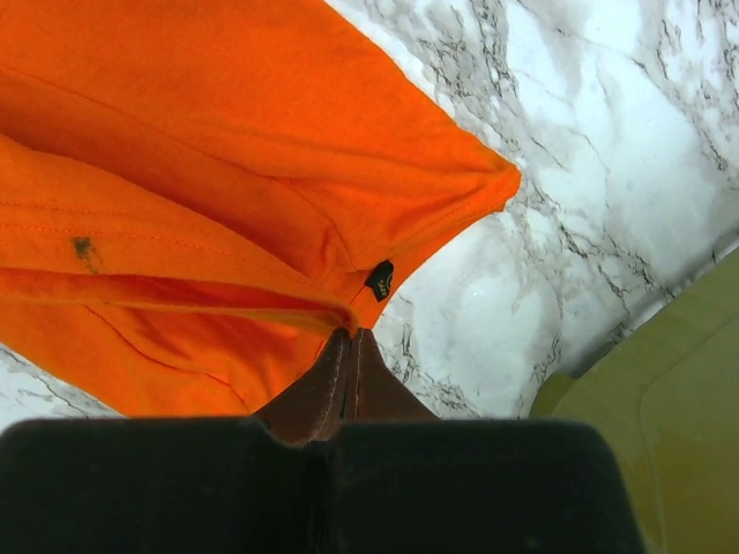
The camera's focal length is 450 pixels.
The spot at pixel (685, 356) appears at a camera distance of two hundred thirty-seven millimetres.
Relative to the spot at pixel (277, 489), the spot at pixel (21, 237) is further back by one hundred seventeen millimetres.
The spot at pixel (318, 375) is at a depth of one hundred three millimetres.
